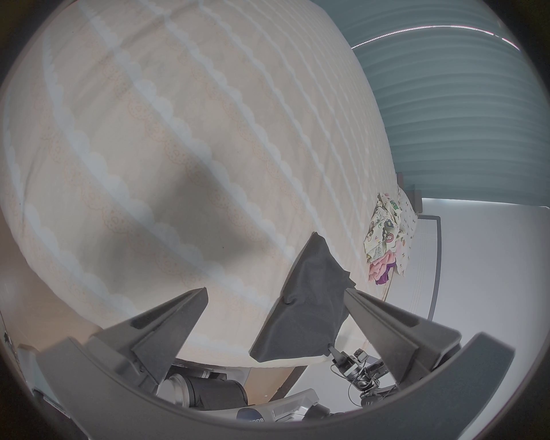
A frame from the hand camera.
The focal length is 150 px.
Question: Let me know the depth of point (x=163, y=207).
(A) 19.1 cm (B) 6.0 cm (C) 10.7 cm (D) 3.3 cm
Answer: (C)

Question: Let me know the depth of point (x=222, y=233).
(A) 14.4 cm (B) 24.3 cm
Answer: (A)

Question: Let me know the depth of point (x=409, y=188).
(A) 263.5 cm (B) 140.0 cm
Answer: (B)

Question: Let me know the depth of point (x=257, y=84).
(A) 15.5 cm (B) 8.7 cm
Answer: (A)

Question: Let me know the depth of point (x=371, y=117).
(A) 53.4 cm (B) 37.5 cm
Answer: (A)

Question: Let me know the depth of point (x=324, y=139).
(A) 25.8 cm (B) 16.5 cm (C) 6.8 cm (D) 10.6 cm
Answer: (A)

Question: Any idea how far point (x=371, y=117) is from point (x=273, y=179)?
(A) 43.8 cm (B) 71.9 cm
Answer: (B)

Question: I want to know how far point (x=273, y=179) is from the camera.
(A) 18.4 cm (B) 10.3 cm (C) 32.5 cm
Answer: (A)

